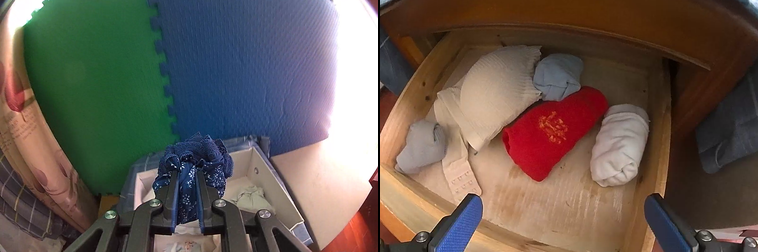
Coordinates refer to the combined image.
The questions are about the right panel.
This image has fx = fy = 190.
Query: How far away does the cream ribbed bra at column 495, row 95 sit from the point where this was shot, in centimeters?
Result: 20.5 cm
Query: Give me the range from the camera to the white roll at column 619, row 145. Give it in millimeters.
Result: 176 mm
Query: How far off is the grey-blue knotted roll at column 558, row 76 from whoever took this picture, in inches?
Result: 8.2 in
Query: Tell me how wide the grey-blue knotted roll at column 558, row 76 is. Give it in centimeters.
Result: 5.4 cm
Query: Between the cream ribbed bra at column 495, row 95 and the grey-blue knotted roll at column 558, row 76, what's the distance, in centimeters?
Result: 7.4 cm
